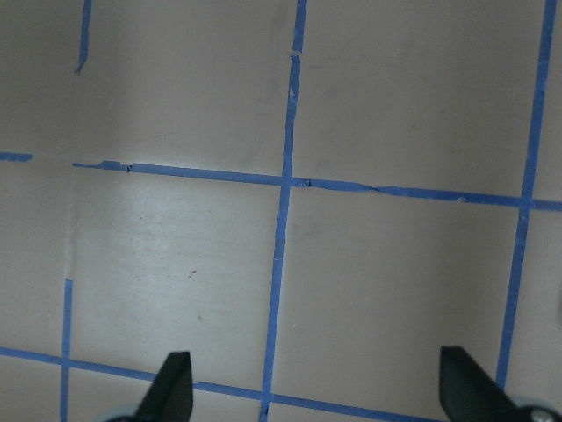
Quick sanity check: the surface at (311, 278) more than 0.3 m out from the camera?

Yes

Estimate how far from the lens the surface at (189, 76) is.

Roughly 0.445 m.

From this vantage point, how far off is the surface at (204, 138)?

The surface at (204, 138) sits about 0.447 m away.

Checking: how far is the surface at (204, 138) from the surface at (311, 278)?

0.192 m

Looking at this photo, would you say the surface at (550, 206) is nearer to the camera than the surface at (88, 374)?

Yes

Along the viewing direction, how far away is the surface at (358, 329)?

0.436 m.

